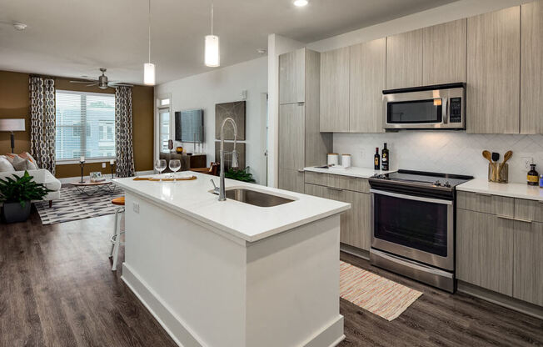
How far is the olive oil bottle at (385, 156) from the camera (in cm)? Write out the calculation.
Edge pixels: (385, 142), (384, 171)
Physical size ≈ 32.5 cm
Apparent size = √((385 − 384)² + (171 − 142)²) = 29 px
Focal length ≈ 320 px
Depth = focal length × physical size ÷ apparent size = 320 × 32.5 ÷ 29 = 358.6 cm
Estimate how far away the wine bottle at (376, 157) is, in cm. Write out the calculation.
Edge pixels: (377, 147), (377, 170)
Physical size ≈ 27.2 cm
Apparent size = 170 − 147 = 23 px
Depth = focal length × physical size ÷ apparent size = 320 × 27.2 ÷ 23 = 378.4 cm
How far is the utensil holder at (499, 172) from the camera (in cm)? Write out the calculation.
Edge pixels: (498, 162), (498, 183)
Physical size ≈ 18.2 cm
Apparent size = 183 − 162 = 21 px
Depth = focal length × physical size ÷ apparent size = 320 × 18.2 ÷ 21 = 277.3 cm
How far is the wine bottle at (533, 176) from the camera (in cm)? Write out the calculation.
Edge pixels: (533, 163), (533, 185)
Physical size ≈ 18.2 cm
Apparent size = 185 − 163 = 22 px
Depth = focal length × physical size ÷ apparent size = 320 × 18.2 ÷ 22 = 264.7 cm
